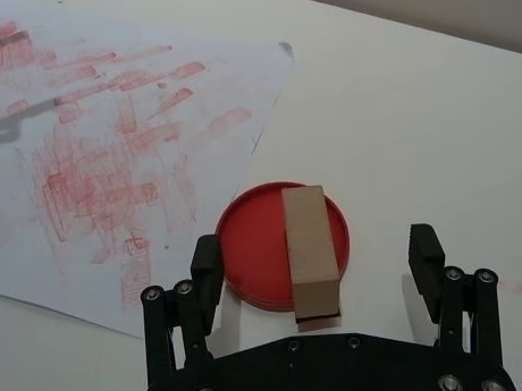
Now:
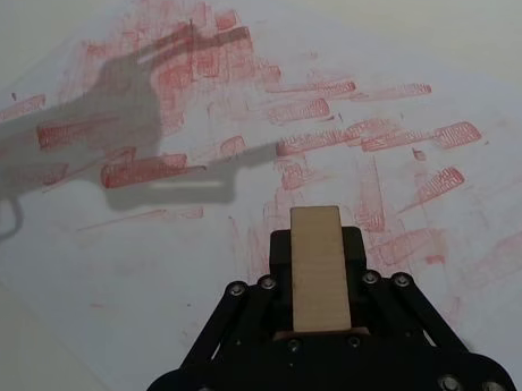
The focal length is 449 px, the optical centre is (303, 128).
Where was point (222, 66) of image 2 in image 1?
[6, 59]
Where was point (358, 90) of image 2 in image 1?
[117, 56]
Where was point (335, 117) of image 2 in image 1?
[100, 75]
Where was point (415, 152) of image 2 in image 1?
[159, 84]
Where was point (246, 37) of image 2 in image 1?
[26, 37]
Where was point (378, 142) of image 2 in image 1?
[132, 83]
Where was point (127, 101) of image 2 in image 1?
out of view
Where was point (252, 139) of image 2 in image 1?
[33, 100]
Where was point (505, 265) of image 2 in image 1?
[219, 133]
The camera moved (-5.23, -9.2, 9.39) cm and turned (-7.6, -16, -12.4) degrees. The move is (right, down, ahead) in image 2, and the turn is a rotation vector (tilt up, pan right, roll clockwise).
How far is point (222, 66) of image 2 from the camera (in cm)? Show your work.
In image 1: (6, 59)
Lens distortion: small
Without the rotation = (6, 59) rotated by (7.6, 16, 12.4) degrees = (179, -36)
Shift in y = -36 - 66 = -102 px
Pixels from centre = -36 - 128 = -164 px
Depth = (focal length × move down - pixels from centre × move ahead) / shift = (449 × (-9.2) - (-164) × 9.39) / (-102) = (-4130.8 - (-1539.96)) / (-102) = -2590.84 / (-102) = 25.4 cm
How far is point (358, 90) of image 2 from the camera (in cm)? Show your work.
In image 1: (117, 56)
Lens distortion: small
Without the rotation = (117, 56) rotated by (7.6, 16, 12.4) degrees = (272, -24)
Shift in y = -24 - 90 = -114 px
Pixels from centre = -24 - 128 = -152 px
Depth = (focal length × move down - pixels from centre × move ahead) / shift = (449 × (-9.2) - (-152) × 9.39) / (-114) = (-4130.8 - (-1427.28)) / (-114) = -2703.52 / (-114) = 23.7 cm
